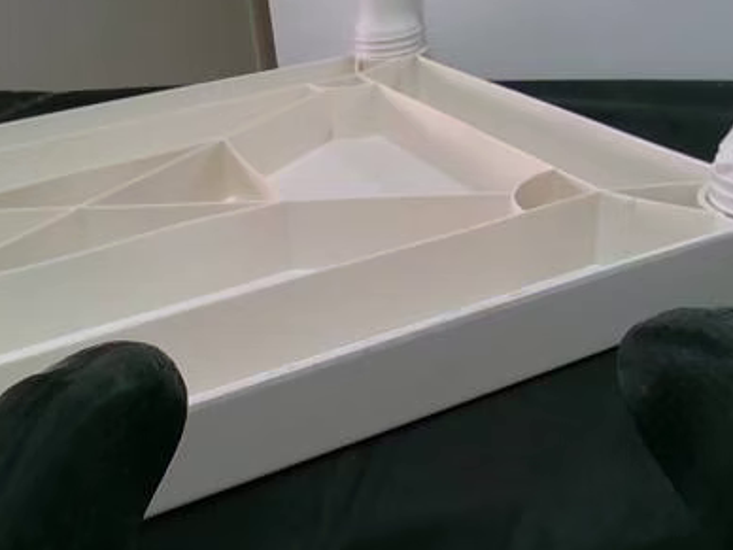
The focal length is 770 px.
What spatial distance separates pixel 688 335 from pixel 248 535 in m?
0.12

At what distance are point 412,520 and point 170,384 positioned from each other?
96 millimetres

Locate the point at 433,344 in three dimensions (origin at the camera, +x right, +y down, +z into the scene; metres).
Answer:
(0.016, 0.017, 0.189)

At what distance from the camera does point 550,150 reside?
0.31 m

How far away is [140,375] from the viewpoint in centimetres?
8.6

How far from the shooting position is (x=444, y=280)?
224 millimetres

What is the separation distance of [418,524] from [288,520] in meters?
0.03

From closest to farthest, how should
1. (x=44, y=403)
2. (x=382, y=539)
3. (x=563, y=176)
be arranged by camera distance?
(x=44, y=403) < (x=382, y=539) < (x=563, y=176)

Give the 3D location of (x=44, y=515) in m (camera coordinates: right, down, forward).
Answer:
(-0.027, 0.020, 0.063)

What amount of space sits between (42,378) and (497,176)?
250mm

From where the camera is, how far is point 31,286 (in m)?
0.24

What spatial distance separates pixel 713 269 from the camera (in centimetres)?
21.7

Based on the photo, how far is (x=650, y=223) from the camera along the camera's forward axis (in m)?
0.23

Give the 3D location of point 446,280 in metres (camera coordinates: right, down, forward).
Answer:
(0.023, 0.002, 0.224)

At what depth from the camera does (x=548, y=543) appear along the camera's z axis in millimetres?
163

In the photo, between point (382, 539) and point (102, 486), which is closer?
point (102, 486)

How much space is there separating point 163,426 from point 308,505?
0.10 m

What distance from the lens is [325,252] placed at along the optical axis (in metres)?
0.27

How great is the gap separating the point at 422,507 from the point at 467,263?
78 mm

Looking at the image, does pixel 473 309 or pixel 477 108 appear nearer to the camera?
pixel 473 309

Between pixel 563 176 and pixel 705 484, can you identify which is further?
pixel 563 176

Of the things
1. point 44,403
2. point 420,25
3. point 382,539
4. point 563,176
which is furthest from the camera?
point 420,25

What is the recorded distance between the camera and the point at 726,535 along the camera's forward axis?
0.08m
